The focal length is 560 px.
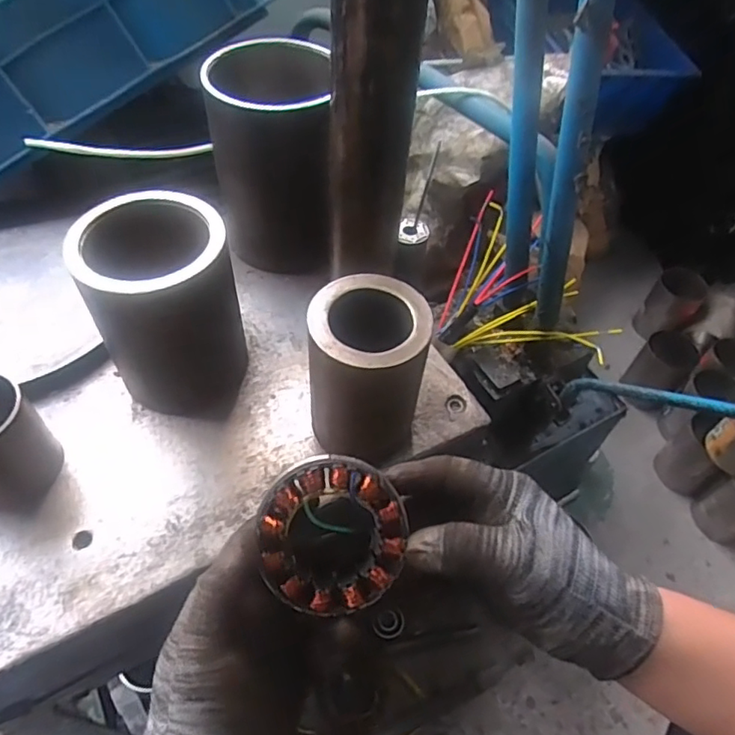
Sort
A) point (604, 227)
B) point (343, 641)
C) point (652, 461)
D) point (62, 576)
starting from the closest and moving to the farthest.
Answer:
1. point (343, 641)
2. point (62, 576)
3. point (652, 461)
4. point (604, 227)

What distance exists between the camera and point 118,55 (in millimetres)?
573

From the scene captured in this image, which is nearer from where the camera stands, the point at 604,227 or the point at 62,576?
the point at 62,576

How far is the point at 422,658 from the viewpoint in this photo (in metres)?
0.78

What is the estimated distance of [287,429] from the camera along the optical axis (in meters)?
0.49

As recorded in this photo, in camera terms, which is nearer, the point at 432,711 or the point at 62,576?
the point at 62,576

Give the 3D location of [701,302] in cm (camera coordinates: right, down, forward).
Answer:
(66.3, -13.0, 111.3)

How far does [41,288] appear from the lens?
1.818 feet

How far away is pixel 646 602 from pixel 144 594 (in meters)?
0.33

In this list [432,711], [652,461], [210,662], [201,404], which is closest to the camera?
[210,662]

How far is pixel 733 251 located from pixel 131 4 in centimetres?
128.7

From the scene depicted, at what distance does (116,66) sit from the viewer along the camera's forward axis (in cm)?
57.5

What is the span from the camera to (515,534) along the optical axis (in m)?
0.30

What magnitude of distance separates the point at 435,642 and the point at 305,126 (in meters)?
0.68

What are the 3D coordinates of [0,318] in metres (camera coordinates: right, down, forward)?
(-0.343, -0.046, 0.525)

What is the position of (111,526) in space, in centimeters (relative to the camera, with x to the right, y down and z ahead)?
(-19.5, 12.1, 42.8)

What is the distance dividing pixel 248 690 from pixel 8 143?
56.6 cm

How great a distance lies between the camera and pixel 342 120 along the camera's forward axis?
1.391 ft

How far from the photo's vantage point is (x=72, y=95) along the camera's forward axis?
572mm

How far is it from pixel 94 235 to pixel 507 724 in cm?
75.9

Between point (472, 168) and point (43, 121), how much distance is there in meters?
0.47

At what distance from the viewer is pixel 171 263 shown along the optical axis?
39.2 centimetres

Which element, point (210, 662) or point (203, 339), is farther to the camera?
point (203, 339)
